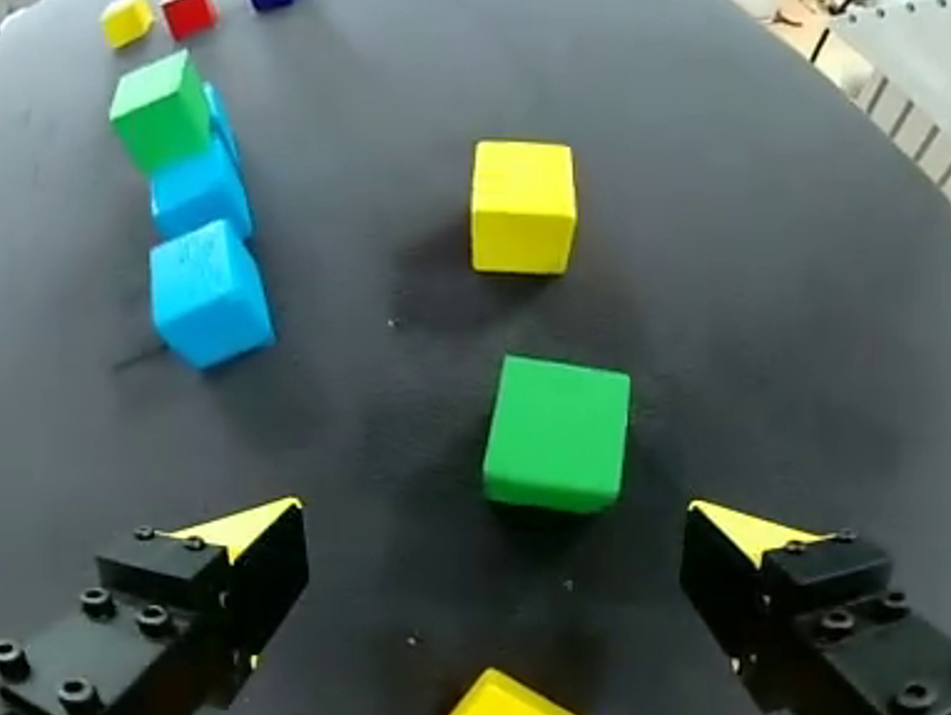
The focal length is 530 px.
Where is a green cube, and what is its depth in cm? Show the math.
Location: (558, 432)
Edges: (490, 427), (626, 447)
Apparent size = √((626 - 490)² + (447 - 427)²) = 137 px
Actual size ≈ 3.1 cm
Depth = focal length · actual size / apparent size = 530 · 3.1 / 137 = 12.0 cm
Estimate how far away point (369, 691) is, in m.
0.107
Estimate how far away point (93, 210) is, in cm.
19.2
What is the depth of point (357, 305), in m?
0.166
